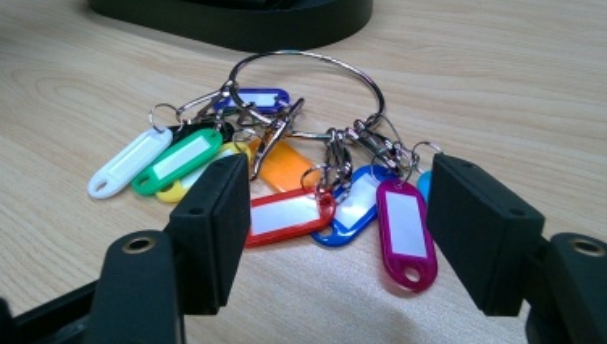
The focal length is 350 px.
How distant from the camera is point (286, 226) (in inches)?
5.55

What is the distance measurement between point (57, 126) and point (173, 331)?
206mm

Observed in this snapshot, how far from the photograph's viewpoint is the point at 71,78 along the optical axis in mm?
243

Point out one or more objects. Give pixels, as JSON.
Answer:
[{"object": "metal ring", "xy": [383, 96]}]

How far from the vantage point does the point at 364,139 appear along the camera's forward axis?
165 millimetres

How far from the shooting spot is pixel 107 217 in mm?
157

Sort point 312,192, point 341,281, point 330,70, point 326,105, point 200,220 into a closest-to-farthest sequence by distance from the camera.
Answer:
point 200,220
point 341,281
point 312,192
point 326,105
point 330,70

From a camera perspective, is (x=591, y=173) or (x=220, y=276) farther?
(x=591, y=173)

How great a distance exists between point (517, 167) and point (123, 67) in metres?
0.255

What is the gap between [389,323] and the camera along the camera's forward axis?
0.118 metres

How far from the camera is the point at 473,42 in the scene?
24.7cm

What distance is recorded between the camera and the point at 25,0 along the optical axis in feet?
1.138

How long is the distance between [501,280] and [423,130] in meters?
0.123

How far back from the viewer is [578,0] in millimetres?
286

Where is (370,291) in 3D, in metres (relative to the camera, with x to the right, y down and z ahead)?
(0.024, 0.043, 0.126)

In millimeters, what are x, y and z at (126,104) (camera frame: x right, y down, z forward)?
(-109, -42, 217)

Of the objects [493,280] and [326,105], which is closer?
[493,280]

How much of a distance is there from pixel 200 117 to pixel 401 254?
0.417 feet
